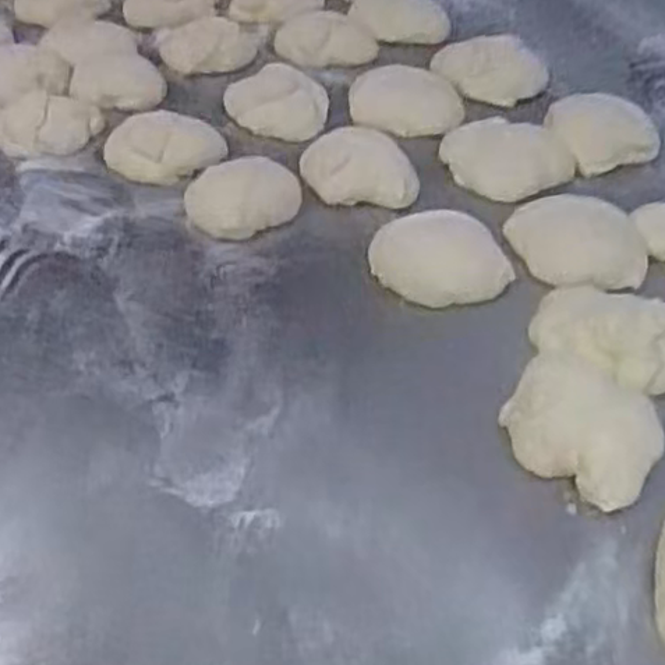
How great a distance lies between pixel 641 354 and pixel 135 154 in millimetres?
572

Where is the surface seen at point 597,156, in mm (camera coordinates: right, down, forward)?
(269, -182, 993)

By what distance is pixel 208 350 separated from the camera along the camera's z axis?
2.694 feet

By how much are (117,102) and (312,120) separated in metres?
0.260

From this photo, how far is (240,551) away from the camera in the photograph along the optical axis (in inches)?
26.85

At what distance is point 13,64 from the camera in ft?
3.831

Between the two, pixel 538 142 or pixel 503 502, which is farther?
pixel 538 142

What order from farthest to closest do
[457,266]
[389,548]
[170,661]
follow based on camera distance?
1. [457,266]
2. [389,548]
3. [170,661]

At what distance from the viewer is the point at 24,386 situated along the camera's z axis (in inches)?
31.37

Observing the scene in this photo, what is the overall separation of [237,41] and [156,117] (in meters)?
0.184

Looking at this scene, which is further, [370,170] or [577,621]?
[370,170]

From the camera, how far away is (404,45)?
1.209 m

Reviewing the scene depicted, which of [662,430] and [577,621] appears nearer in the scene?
[577,621]

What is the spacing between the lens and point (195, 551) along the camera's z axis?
681 mm

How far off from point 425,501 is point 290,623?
0.141 m

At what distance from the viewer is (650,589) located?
653 mm

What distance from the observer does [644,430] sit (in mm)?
742

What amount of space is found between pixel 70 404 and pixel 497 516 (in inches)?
14.18

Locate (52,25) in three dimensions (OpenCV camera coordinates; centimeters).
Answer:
(-39.3, -43.1, 125.5)

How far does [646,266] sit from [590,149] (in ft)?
0.544

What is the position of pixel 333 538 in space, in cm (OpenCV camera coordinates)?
(-0.1, 15.0, 69.0)

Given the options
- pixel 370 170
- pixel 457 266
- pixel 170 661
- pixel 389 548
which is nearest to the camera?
pixel 170 661

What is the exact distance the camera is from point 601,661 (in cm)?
62.5
